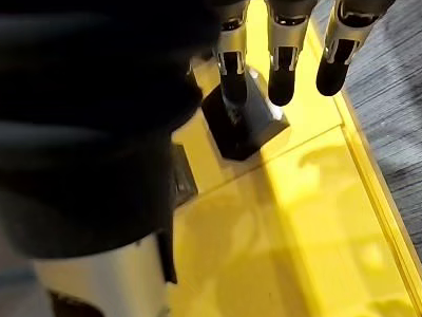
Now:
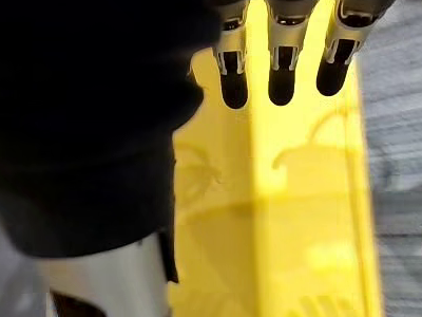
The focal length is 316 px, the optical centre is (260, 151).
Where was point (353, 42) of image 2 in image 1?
on the gripper
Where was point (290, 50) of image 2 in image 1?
on the gripper
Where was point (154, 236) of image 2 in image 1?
on the gripper
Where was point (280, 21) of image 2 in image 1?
on the gripper
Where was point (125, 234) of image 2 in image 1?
on the gripper
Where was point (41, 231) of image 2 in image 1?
on the gripper
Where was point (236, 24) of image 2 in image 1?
on the gripper
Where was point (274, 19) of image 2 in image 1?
on the gripper
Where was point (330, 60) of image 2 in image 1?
on the gripper
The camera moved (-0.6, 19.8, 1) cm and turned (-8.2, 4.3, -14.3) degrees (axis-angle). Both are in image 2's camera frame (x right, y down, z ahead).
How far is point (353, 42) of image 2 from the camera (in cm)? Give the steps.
Same point in image 1: it moves with the camera, so can't triangulate
Estimated depth ≈ 12.5 cm
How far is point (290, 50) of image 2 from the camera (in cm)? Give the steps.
Same point in image 1: it moves with the camera, so can't triangulate
Estimated depth ≈ 14.3 cm
